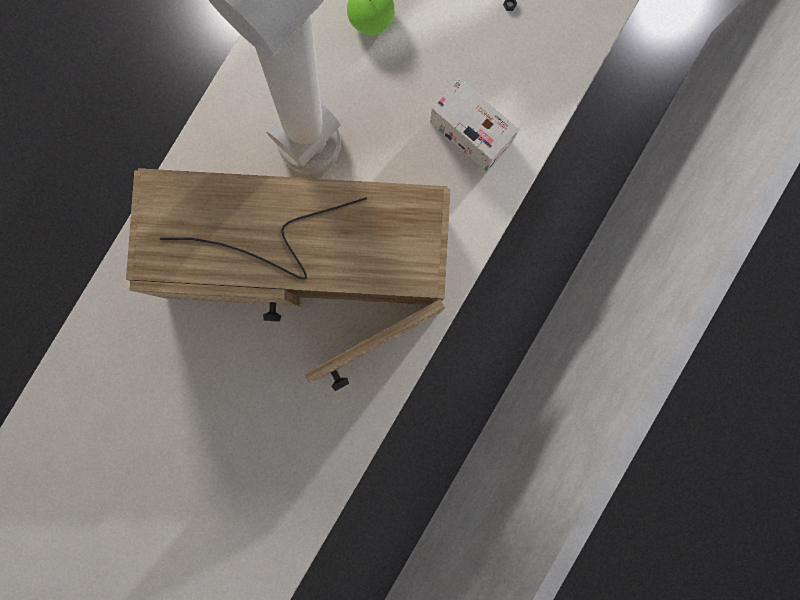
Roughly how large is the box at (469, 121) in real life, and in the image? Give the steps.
Physical span ≈ 12.4 cm
Endpoints: (442, 98), (503, 150)
Apparent span = √((503 - 442)² + (150 - 98)²) = 80 px
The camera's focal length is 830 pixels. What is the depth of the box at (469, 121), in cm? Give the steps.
Depth = focal length · physical span / apparent span = 830 · 12.4 / 80 = 128.7 cm
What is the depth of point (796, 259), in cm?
207.6
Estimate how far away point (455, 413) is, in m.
2.054
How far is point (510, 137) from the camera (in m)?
1.269
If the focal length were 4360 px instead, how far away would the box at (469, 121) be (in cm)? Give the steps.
Depth = focal length · physical span / apparent span = 4360 · 12.4 / 80 = 675.8 cm
